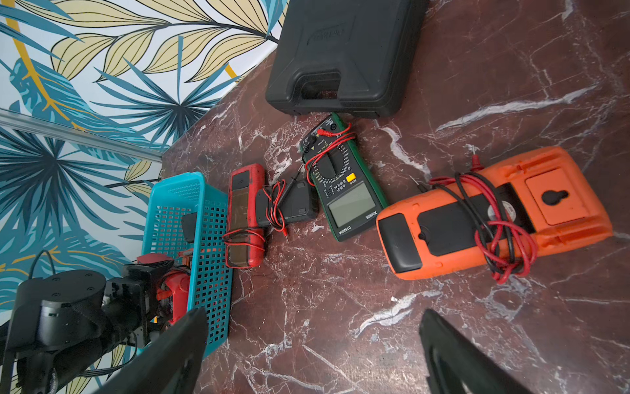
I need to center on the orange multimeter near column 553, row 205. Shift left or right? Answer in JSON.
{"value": "right"}

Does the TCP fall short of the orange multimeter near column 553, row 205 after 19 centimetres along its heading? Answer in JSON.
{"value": false}

